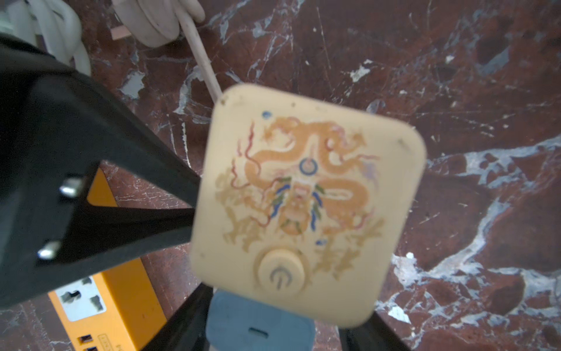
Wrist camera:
- How far to the side of the end effector does the orange power strip near (108,307) lie?
- Left: 116 mm.
- How far does the hand need to go straight ahead to be even with the orange power strip near (108,307)?
- 21 mm.
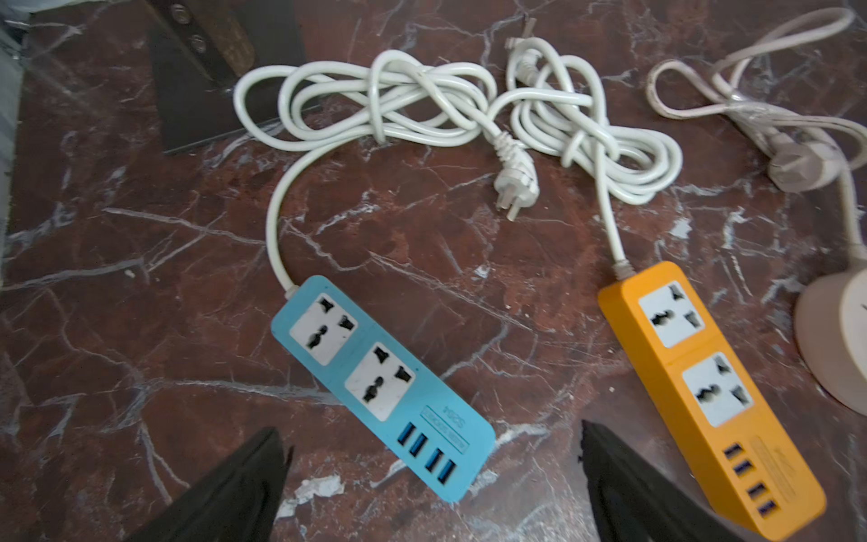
- How far to the side of the end effector does the blue plastic power strip near (435,432) lie?
- Right: 2 mm.
- How far does the hand need to go straight ahead to be even with the blue plastic power strip near (435,432)?
- 62 mm.
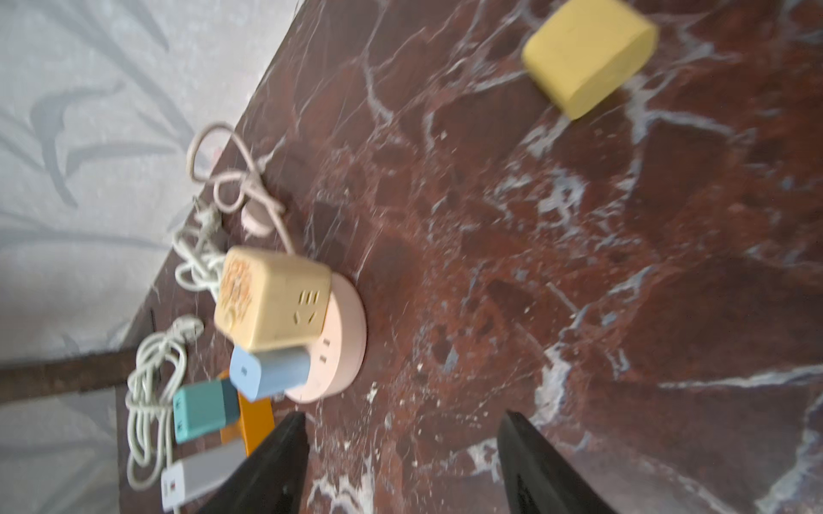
- How far to the side of the end effector does the yellow plug near (275,288) lie?
- Left: 83 mm.
- How far does the hand need to go straight ahead to be even with the yellow plug near (275,288)?
- 96 mm.
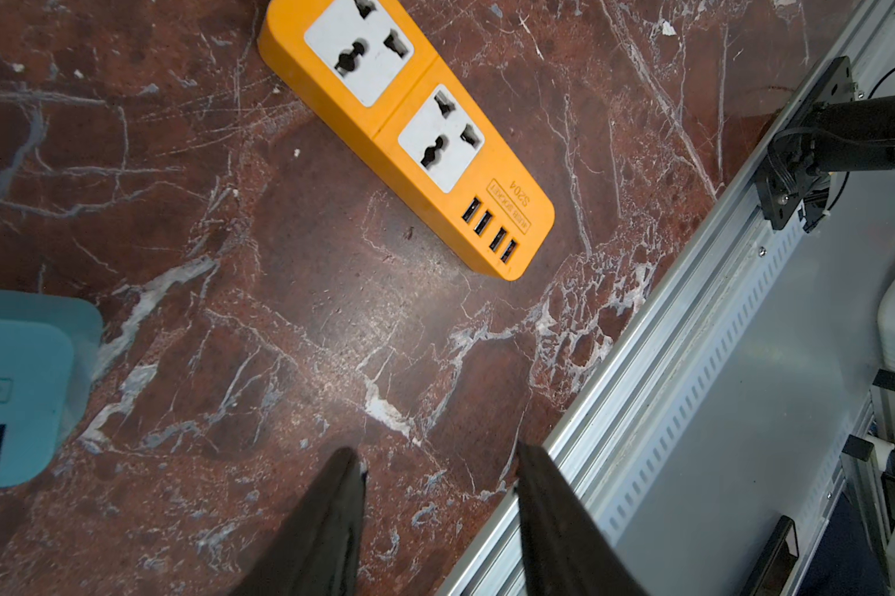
- How far to the side of the end effector does the yellow adapter near (343,42) lie?
- Left: 37 mm.
- How far does the hand need to go straight ahead to be even with the yellow adapter near (343,42)?
- 108 mm.
